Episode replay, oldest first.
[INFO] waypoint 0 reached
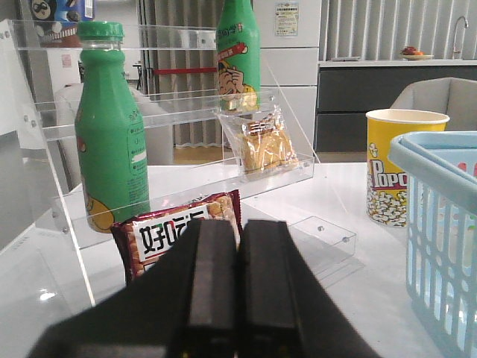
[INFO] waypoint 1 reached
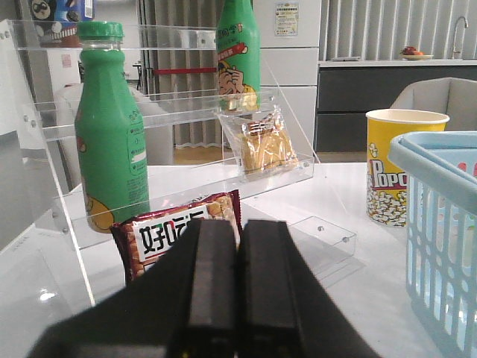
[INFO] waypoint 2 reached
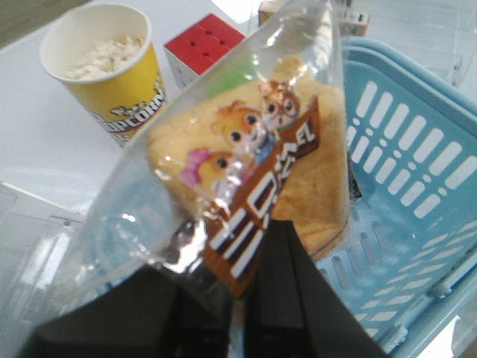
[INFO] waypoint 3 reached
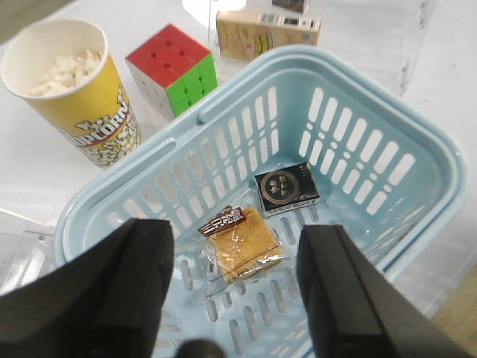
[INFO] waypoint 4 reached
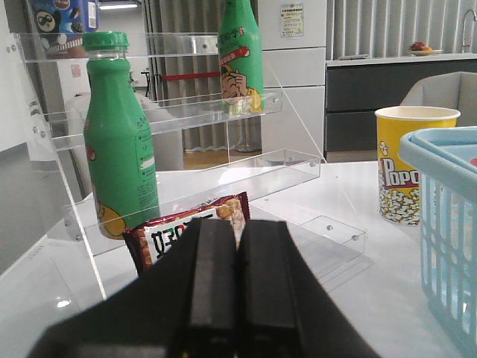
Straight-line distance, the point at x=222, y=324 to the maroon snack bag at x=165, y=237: 0.29 m.
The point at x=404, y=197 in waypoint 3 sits 0.37 m from the camera.
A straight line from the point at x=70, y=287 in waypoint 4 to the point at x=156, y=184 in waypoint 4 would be 0.21 m long.
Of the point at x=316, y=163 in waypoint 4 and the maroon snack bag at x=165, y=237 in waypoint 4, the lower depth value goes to the maroon snack bag at x=165, y=237 in waypoint 4.
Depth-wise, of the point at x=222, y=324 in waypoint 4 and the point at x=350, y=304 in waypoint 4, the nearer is the point at x=222, y=324 in waypoint 4.
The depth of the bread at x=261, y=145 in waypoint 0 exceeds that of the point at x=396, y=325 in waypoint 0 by 0.12 m.
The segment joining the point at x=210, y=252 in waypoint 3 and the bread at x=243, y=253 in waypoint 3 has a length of 0.04 m.
